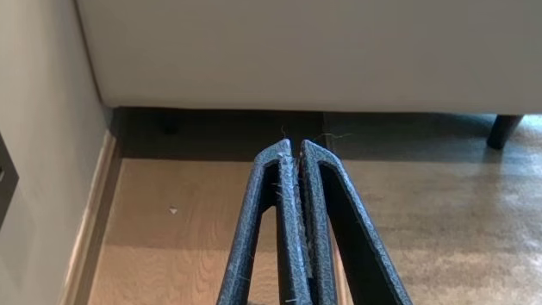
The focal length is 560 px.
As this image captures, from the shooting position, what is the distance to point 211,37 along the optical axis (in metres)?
0.872

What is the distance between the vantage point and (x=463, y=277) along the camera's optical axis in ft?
2.990

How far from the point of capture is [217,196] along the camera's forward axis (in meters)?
1.018

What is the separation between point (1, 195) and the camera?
0.568 meters

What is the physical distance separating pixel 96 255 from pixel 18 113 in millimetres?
351

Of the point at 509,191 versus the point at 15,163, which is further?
the point at 509,191

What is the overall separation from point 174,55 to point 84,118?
0.563 ft

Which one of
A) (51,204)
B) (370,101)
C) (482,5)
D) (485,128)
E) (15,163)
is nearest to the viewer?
(15,163)

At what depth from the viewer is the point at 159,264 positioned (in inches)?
35.79

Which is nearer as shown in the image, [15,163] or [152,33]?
[15,163]

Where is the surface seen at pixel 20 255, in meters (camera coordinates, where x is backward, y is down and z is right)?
(-0.625, 0.118, -0.287)

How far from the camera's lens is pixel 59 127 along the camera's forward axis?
765 mm

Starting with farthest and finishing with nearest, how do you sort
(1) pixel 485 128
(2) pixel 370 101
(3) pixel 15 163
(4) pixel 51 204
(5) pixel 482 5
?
(1) pixel 485 128 > (2) pixel 370 101 > (5) pixel 482 5 > (4) pixel 51 204 > (3) pixel 15 163

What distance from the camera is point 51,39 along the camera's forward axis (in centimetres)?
73.6

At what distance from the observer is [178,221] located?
97.2 centimetres

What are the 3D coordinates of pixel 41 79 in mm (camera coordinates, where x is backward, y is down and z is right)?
(-698, -90, -287)

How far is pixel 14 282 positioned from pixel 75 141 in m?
0.281

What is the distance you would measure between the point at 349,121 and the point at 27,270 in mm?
711

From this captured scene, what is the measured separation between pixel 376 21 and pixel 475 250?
0.413m

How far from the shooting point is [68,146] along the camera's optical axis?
2.628 ft

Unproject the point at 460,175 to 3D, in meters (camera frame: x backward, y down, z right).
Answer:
(-1.073, 0.045, 0.351)

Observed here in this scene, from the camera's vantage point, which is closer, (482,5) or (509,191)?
(482,5)

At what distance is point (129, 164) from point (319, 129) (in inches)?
14.90
